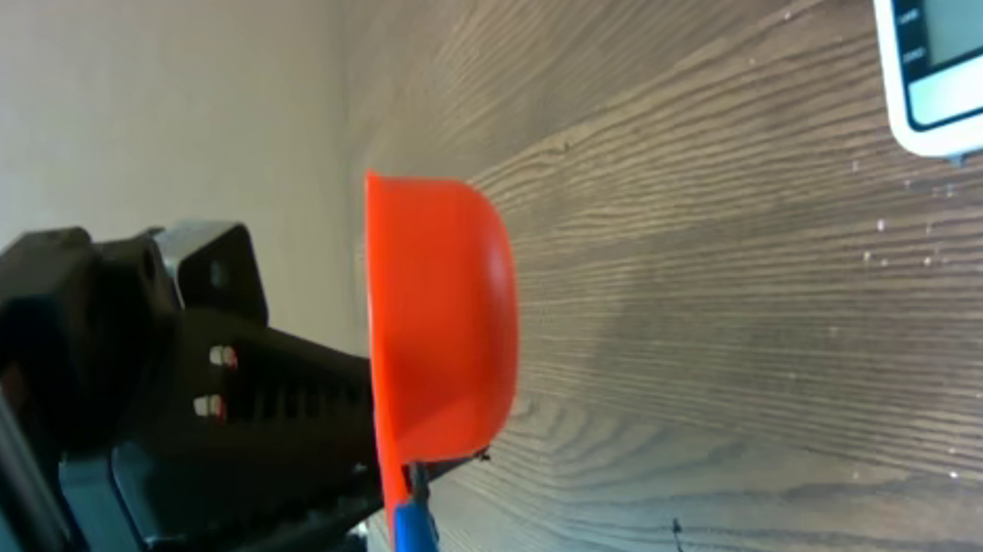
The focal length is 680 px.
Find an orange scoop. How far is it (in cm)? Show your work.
Pixel: (437, 244)
Endpoints: (438, 181), (448, 457)
Size in the image = sqrt((448 - 438)**2 + (457 - 181)**2) = 276 px
True size ~ 5.7 cm
Distance = focal length * true size / size in the image = 680 * 5.7 / 276 = 14.0 cm
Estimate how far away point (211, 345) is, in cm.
16.2
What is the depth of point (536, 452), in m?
0.443
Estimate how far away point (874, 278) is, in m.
0.222
